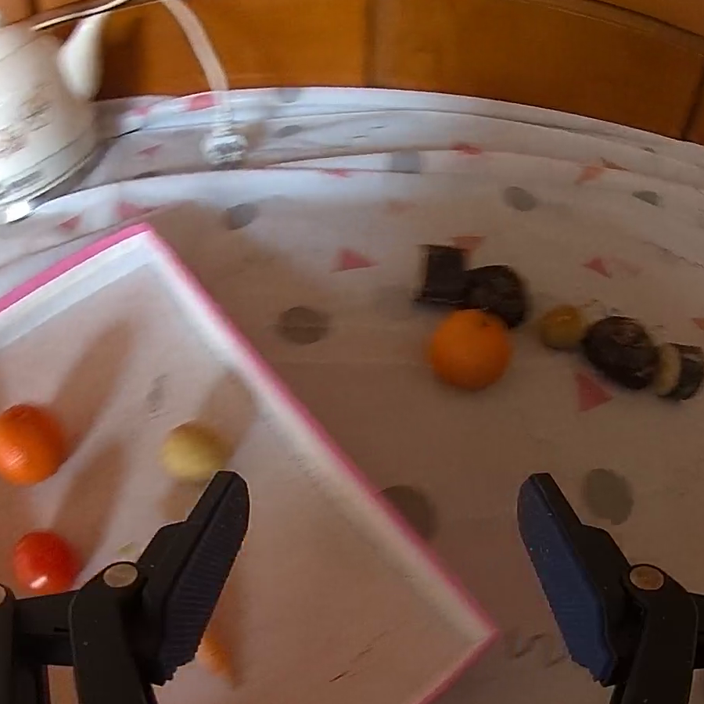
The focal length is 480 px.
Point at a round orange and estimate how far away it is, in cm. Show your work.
Position in the image: (470, 347)
Edge pixels: (431, 337), (509, 360)
Apparent size = sqrt((509 - 431)**2 + (360 - 337)**2) = 81 px
True size ~ 4.1 cm
Depth = focal length * true size / apparent size = 480 * 4.1 / 81 = 24.3 cm
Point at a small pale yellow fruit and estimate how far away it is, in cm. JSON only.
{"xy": [192, 454], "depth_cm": 18.2}
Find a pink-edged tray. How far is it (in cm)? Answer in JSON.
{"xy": [339, 619], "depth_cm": 16.2}
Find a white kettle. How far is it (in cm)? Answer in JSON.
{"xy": [18, 114], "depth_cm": 27.5}
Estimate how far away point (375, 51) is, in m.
0.411
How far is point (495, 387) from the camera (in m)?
0.245
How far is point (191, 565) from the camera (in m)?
0.073
